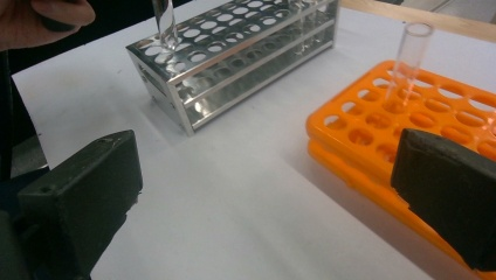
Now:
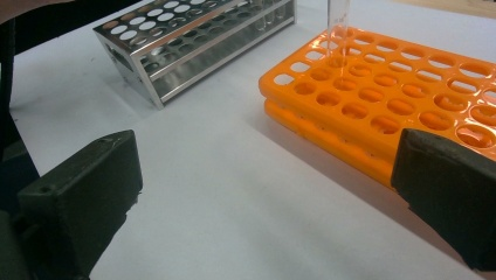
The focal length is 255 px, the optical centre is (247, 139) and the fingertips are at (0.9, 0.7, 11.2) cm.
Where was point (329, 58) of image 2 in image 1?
[385, 100]
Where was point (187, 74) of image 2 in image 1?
[221, 99]
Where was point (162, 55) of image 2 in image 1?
[196, 79]
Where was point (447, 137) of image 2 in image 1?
out of view
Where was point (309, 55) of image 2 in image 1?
[362, 95]
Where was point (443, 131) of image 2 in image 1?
out of view
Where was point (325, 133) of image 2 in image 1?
[379, 188]
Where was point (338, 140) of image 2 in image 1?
[397, 199]
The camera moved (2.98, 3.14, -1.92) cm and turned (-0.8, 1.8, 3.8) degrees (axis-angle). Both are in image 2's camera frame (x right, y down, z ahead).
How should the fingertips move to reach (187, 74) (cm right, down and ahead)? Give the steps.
Same point in image 1: (221, 99)
Lens distortion: small
Without the rotation = (221, 99) rotated by (0.8, -1.8, -3.8) degrees = (210, 97)
Parallax in x = 210 - 187 = 23 px
Pixels from centre = 210 - 247 = -37 px
Depth = (focal length * move right - pixels from centre * move ahead) / parallax = (255 * 2.98 - (-37) * (-1.92)) / 23 = (759.9 - 71.04) / 23 = 688.86 / 23 = 30.0 cm
Right of the camera ~ -7.1 cm
Down from the camera ~ -7.8 cm
Offset = (right, down, depth) - fingertips = (-7.1, -7.8, 30.0) - (0.9, 0.7, 11.2) = (-8.0, -8.5, 18.8) cm
Between the fingers? no
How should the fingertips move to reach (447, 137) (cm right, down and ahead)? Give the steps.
Same point in image 1: out of view, so can't triangulate
Depth ~ 15.6 cm
Right of the camera ~ 12.4 cm
Down from the camera ~ -0.2 cm
Offset = (right, down, depth) - fingertips = (12.4, -0.2, 15.6) - (0.9, 0.7, 11.2) = (11.5, -0.9, 4.4) cm
Between the fingers? no
